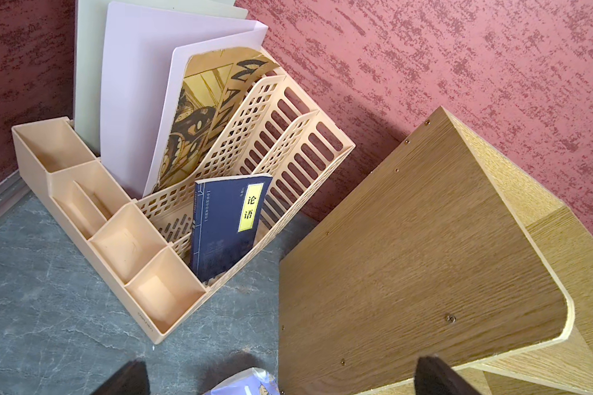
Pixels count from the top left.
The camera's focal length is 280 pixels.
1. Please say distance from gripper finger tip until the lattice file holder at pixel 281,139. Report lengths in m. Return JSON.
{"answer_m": 0.372}
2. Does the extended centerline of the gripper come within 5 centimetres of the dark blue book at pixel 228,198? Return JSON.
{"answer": false}
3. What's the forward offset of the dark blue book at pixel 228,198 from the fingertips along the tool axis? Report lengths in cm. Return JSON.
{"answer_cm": 33.6}
